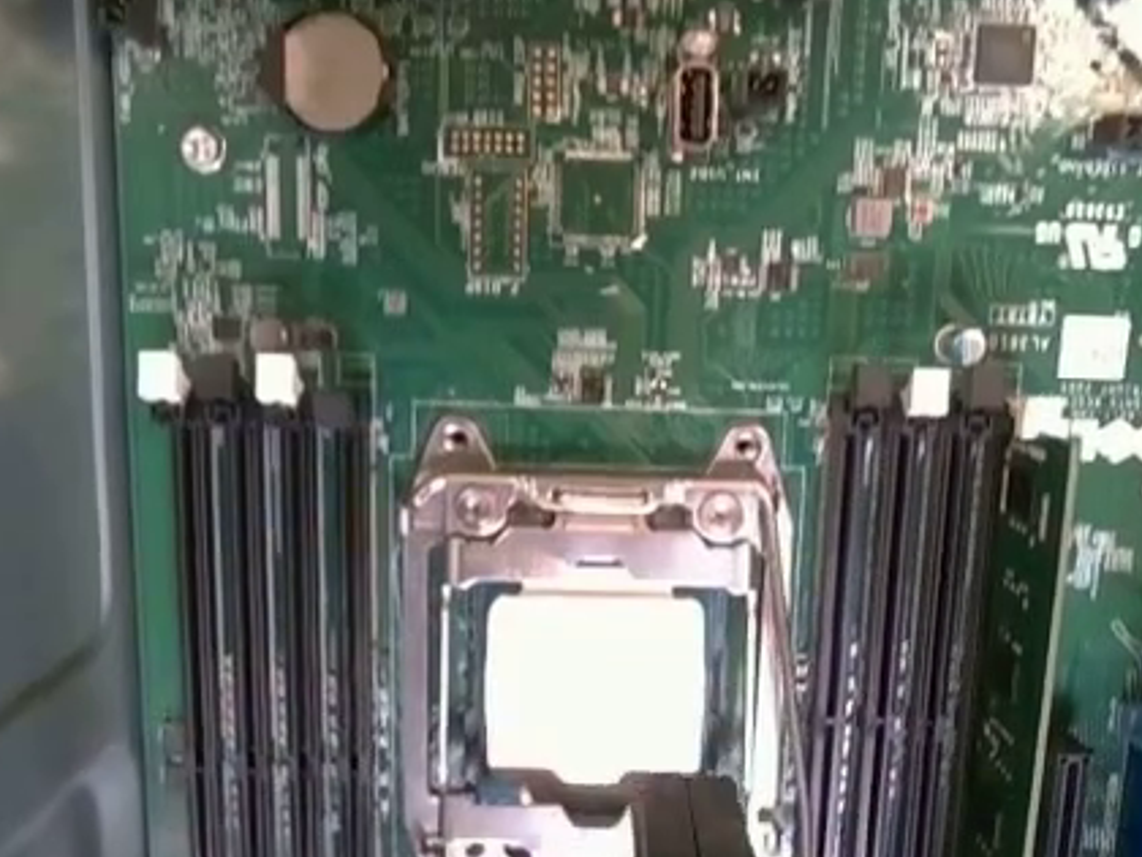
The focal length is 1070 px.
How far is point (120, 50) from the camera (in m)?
0.19
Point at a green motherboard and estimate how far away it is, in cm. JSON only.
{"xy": [923, 159], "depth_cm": 20.0}
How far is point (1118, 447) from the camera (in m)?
0.21
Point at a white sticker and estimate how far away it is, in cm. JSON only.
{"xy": [1091, 341], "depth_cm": 20.6}
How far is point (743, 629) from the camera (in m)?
0.21
